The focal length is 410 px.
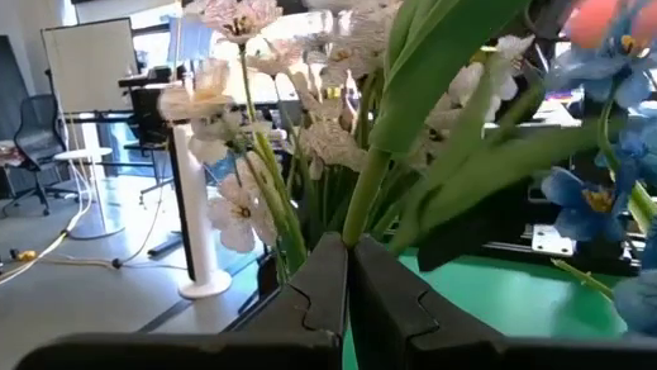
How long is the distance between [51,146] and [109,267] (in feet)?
6.201

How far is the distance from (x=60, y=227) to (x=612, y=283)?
152.34 inches

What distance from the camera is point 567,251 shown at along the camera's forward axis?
59.7cm

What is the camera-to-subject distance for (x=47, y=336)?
1.958m

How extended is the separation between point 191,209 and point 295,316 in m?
2.327

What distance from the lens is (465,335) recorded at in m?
0.059

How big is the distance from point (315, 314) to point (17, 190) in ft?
15.116

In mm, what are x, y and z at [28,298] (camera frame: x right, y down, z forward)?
(-1756, 664, 2315)

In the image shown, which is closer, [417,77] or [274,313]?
[274,313]

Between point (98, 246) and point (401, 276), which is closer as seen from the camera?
point (401, 276)

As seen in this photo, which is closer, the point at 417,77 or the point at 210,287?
the point at 417,77

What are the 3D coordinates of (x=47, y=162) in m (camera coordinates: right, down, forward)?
(-2.619, -0.206, 3.684)

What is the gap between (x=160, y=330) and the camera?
1.995m

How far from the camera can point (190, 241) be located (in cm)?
232.4

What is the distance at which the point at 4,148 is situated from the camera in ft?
11.441

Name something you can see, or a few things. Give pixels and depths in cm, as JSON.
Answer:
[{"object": "green stalk", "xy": [401, 112], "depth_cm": 9.6}]

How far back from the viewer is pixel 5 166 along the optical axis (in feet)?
11.557

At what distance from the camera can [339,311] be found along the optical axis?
0.066m
